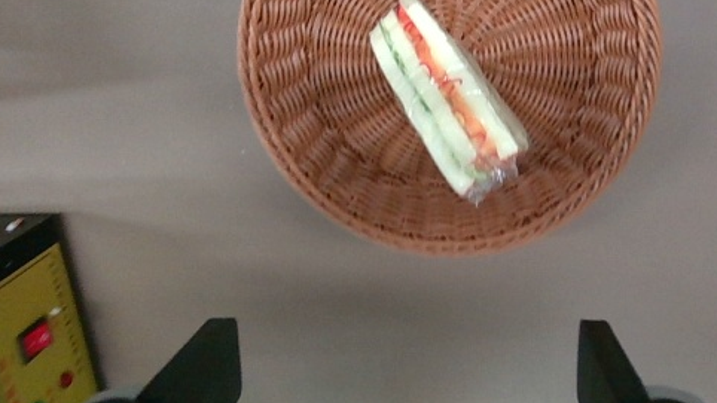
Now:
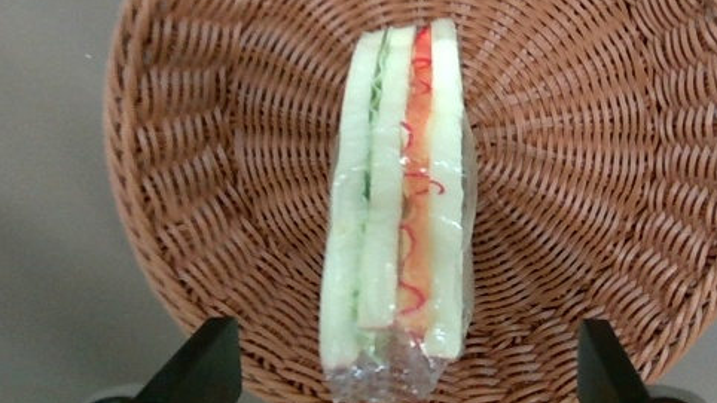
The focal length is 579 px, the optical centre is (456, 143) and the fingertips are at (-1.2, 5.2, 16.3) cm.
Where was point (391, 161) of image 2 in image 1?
[428, 85]
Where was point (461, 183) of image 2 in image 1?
[467, 71]
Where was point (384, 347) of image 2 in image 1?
[482, 168]
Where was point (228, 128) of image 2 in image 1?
[339, 135]
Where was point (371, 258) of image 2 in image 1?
[449, 135]
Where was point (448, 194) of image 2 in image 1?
[464, 80]
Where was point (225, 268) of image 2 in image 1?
[391, 206]
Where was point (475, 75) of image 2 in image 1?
[444, 10]
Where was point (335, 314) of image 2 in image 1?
[449, 168]
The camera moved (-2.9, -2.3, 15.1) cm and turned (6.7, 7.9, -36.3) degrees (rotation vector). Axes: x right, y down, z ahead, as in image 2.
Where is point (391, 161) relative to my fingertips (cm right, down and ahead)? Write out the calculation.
Same point in image 1: (428, 85)
Lens distortion: small
Corrected for the turn = (428, 85) rotated by (-6.7, -7.9, 36.3) degrees = (372, 118)
Shift in y = 118 - 161 = -43 px
Pixels from centre = 118 - 143 = -25 px
Depth = (focal length × move down - pixels from centre × move ahead) / shift = (579 × (-2.3) - (-25) × 15.1) / (-43) = (-1331.7 - (-377.5)) / (-43) = -954.2 / (-43) = 22.2 cm
Right of the camera = (x - centre x) × depth / focal length = (391 - 456) × 22.2 / 579 = -2.5 cm
Down from the camera = (y - centre y) × depth / focal length = (161 - 143) × 22.2 / 579 = 0.7 cm
Offset = (right, down, depth) - fingertips = (-2.5, 0.7, 22.2) - (-1.2, 5.2, 16.3) = (-1.3, -4.5, 5.9) cm
Would closing now pinch that exact spot? no
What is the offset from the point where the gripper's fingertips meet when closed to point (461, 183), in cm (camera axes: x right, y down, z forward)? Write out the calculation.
Same point in image 1: (467, 71)
Lens distortion: small
Corrected for the turn = (467, 71) rotated by (-6.7, -7.9, 36.3) degrees = (412, 131)
Shift in y = 131 - 183 = -52 px
Pixels from centre = 131 - 143 = -12 px
Depth = (focal length × move down - pixels from centre × move ahead) / shift = (579 × (-2.3) - (-12) × 15.1) / (-52) = (-1331.7 - (-181.2)) / (-52) = -1150.5 / (-52) = 22.1 cm
Right of the camera = (x - centre x) × depth / focal length = (461 - 456) × 22.1 / 579 = 0.2 cm
Down from the camera = (y - centre y) × depth / focal length = (183 - 143) × 22.1 / 579 = 1.5 cm
Offset = (right, down, depth) - fingertips = (0.2, 1.5, 22.1) - (-1.2, 5.2, 16.3) = (1.4, -3.7, 5.8) cm
Would closing now pinch that exact spot? no
